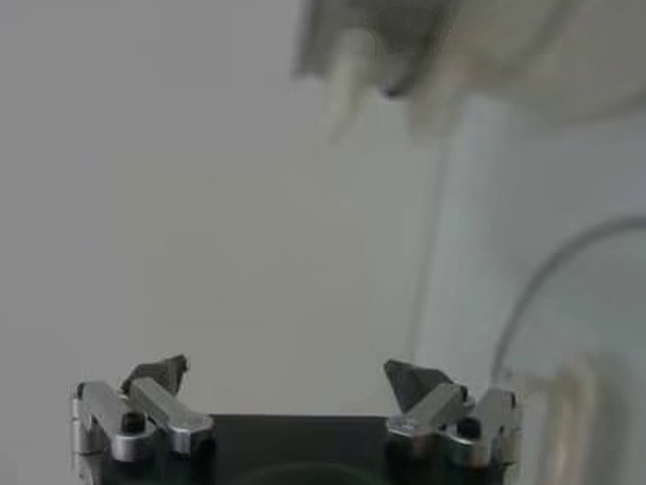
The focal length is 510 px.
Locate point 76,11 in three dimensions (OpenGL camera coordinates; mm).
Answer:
(-317, 297, -620)

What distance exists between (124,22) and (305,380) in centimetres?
51.9

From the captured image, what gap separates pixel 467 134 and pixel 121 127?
42.3 cm

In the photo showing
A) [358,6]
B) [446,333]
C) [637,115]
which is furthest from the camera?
[446,333]

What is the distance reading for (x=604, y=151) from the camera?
1.183 ft

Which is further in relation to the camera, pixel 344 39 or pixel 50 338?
pixel 50 338

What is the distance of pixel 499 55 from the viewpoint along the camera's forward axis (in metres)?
0.291

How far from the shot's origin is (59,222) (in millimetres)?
633

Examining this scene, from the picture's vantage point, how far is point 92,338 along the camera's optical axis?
2.108ft

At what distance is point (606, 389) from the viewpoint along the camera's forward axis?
1.115ft

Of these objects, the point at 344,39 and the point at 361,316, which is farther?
the point at 361,316

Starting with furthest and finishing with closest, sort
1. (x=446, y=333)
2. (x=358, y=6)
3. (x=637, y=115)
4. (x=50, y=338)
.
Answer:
(x=50, y=338) > (x=446, y=333) > (x=637, y=115) > (x=358, y=6)

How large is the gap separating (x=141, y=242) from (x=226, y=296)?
0.132 meters

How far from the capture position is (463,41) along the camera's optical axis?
28.0cm

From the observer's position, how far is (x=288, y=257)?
0.664 metres

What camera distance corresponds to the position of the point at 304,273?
0.667m

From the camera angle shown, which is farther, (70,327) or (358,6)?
(70,327)

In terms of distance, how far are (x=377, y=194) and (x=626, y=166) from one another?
0.354m

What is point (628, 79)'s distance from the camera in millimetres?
323

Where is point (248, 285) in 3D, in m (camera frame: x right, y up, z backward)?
(-0.099, -0.057, -0.660)

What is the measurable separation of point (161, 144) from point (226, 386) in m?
0.327

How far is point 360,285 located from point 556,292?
12.00 inches

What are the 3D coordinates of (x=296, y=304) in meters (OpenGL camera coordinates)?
(-0.037, -0.081, -0.667)
